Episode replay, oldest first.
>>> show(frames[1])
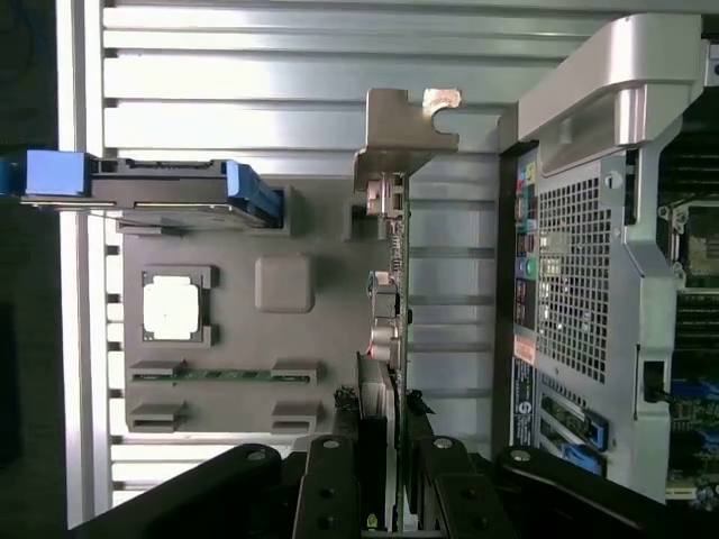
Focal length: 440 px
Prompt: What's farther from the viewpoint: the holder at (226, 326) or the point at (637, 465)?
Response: Looks like the holder at (226, 326).

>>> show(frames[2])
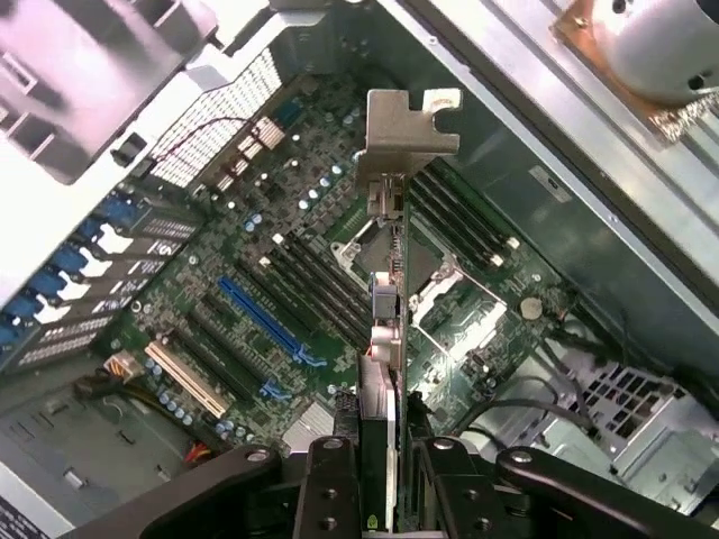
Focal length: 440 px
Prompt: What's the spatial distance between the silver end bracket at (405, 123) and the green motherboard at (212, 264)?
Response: Looks like 30.3 cm.

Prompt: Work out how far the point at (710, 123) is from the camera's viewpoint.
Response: I'd estimate 41.3 cm.

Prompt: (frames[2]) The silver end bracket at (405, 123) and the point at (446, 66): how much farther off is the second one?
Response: About 12.2 cm.

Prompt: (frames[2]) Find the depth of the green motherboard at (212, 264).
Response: About 38.3 cm.

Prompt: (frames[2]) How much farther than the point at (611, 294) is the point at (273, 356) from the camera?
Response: The point at (273, 356) is 5.1 cm farther back.

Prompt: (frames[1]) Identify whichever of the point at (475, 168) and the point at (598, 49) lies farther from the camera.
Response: The point at (475, 168).

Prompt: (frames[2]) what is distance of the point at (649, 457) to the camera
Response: Estimated at 31.3 cm.

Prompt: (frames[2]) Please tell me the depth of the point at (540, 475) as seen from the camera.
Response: Estimated at 9.2 cm.

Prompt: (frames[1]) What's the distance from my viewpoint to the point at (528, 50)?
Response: I'd say 35.3 cm.

